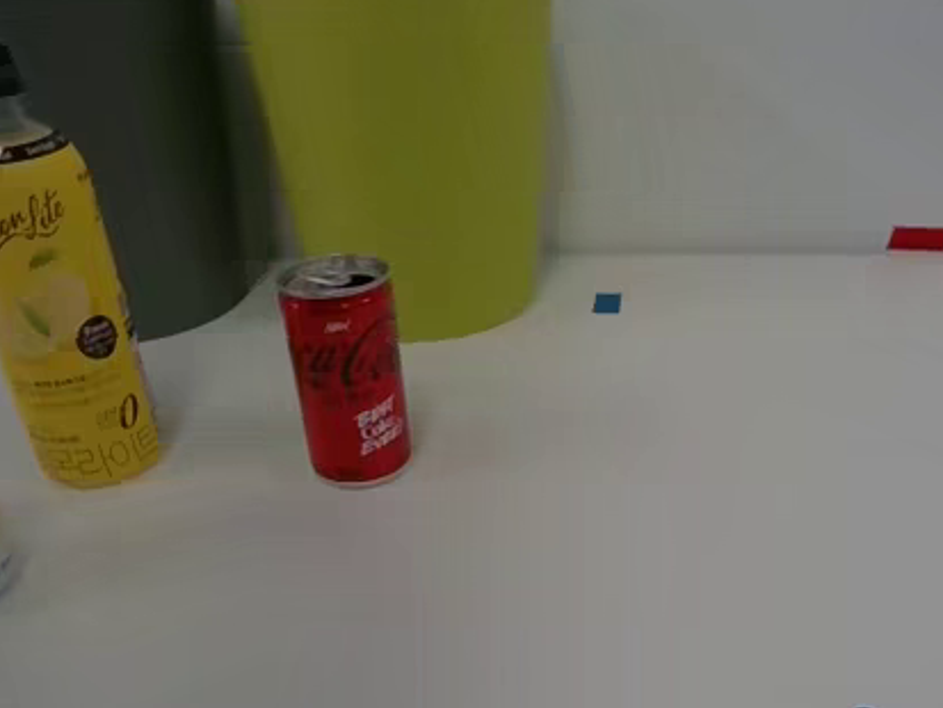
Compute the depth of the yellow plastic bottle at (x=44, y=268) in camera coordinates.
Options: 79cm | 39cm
39cm
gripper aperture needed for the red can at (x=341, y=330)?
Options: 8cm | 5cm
5cm
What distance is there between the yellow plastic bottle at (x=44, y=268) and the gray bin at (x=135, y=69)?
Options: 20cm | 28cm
20cm
